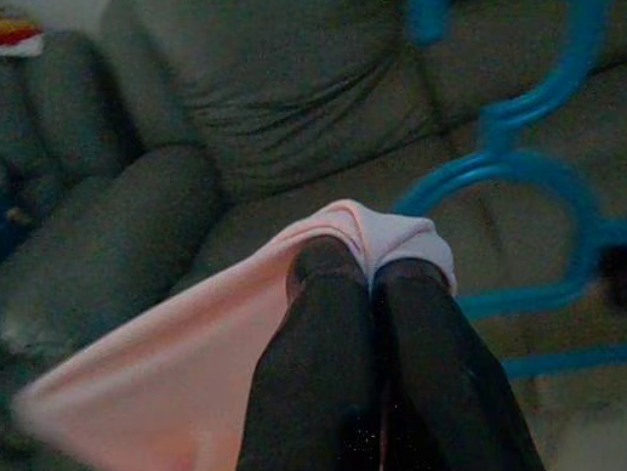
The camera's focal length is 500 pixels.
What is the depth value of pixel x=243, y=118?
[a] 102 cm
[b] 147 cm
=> [a] 102 cm
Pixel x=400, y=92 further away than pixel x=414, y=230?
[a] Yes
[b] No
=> [a] Yes
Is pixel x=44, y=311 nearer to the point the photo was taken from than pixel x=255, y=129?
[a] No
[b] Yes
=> [b] Yes
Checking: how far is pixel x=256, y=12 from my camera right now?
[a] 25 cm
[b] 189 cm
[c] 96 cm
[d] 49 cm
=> [c] 96 cm
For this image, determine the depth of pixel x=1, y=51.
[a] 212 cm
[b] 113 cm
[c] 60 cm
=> [b] 113 cm
